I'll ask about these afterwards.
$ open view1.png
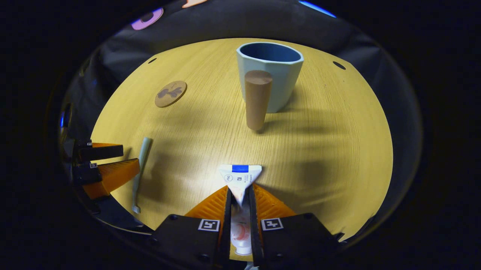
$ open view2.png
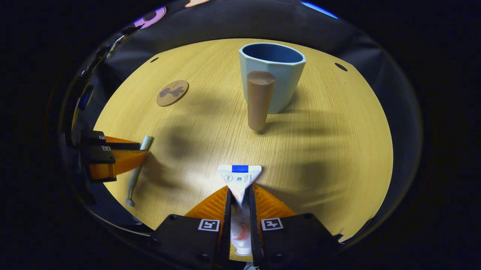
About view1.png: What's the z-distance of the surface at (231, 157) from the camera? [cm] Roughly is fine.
16cm.

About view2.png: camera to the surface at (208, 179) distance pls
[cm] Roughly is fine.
15cm.

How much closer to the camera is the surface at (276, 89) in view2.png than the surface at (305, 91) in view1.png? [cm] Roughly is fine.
7cm.

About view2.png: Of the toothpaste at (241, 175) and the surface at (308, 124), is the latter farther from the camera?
Yes.

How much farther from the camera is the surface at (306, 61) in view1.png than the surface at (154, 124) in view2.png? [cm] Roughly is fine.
4cm.

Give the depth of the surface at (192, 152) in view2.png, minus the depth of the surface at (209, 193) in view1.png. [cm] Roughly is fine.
2cm.

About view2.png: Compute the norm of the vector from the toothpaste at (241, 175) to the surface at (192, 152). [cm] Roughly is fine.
8cm.

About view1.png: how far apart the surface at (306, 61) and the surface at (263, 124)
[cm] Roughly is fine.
30cm.

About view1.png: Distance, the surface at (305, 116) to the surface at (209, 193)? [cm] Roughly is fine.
19cm.

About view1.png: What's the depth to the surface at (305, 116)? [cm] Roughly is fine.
17cm.

